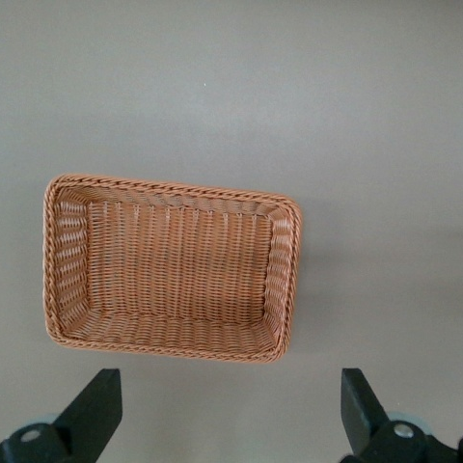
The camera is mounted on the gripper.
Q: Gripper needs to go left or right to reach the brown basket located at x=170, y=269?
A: Easy: left.
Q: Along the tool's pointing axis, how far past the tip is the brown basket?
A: That'd be 40.1 cm.
